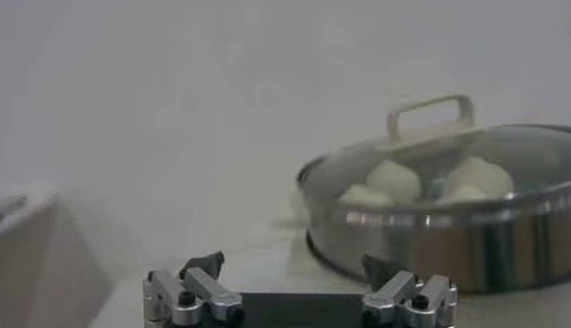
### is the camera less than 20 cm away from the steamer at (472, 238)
No

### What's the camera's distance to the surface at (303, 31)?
Estimated at 68.4 cm.

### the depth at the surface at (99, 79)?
The camera is 67.2 cm from the surface at (99, 79).

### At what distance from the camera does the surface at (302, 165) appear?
Around 72.9 cm.

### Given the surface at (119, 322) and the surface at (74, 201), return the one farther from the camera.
The surface at (74, 201) is the farther one.

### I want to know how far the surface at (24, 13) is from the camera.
Roughly 64.3 cm.

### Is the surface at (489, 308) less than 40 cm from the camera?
Yes

